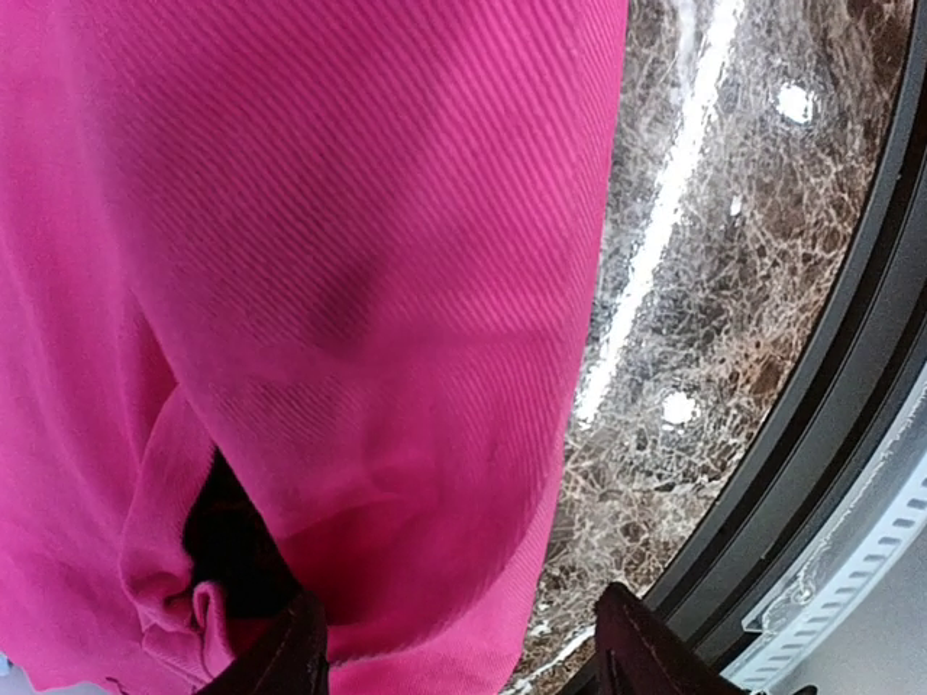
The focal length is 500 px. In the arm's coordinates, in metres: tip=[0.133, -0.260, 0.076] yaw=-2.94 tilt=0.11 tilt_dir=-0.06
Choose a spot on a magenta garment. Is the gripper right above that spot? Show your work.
Magenta garment: at (300, 225)
Where the gripper would land: (468, 570)
Error right in the picture ≈ -0.026 m
Error up in the picture ≈ 0.076 m
Picture right, in the arm's axes = (cos(yaw), sin(yaw)) = (cos(-2.94), sin(-2.94)) = (-0.980, -0.200)
Picture up, in the arm's axes = (-sin(yaw), cos(yaw)) = (0.200, -0.980)
Move = error right × picture right + error up × picture up = -0.026 × (-0.980, -0.200) + 0.076 × (0.200, -0.980) = (0.041, -0.069) m
Goal = tip + move = (0.133, -0.260) + (0.041, -0.069) = (0.174, -0.329) m
Distance to move = √(0.041² + (-0.069)²) = 0.080 m
Lined up (within 0.02 m)? 0.080 ≥ 0.02, so no
